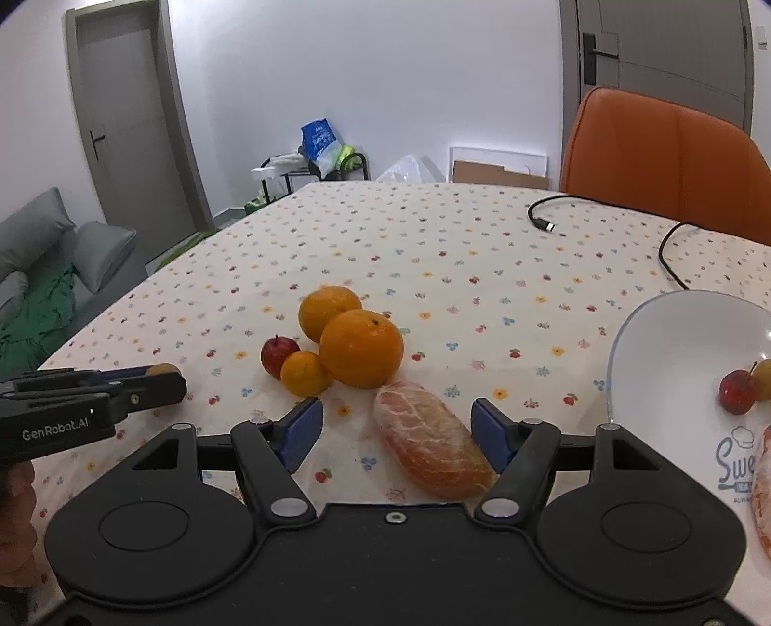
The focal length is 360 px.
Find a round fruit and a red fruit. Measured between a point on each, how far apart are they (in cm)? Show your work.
Round fruit: at (360, 346), depth ≈ 17.4 cm
Red fruit: at (277, 348), depth ≈ 19.7 cm
Offset in the image plane ≈ 5.0 cm
Depth offset = 19.7 - 17.4 = 2.3 cm
Total distance = √(offset in the image plane² + depth offset²) = √(5.0² + 2.3²) = 5.5 cm
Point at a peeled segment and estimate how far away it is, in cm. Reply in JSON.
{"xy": [432, 444], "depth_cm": 13.6}
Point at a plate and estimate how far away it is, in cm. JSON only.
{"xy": [673, 353], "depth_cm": 15.7}
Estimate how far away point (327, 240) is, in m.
0.349
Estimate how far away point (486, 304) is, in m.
0.242
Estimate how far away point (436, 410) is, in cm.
15.1
